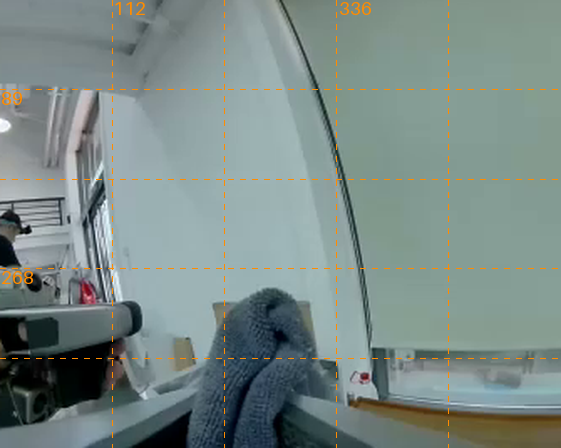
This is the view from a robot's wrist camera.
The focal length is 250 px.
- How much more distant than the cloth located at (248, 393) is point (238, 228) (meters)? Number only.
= 1.03
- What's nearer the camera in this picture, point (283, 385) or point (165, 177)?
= point (283, 385)
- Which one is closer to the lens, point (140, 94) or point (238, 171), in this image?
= point (238, 171)
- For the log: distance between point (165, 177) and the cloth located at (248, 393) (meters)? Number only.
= 1.66
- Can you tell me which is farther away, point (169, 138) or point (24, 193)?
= point (24, 193)
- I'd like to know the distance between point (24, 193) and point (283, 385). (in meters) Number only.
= 7.07
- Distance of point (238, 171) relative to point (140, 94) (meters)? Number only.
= 1.44
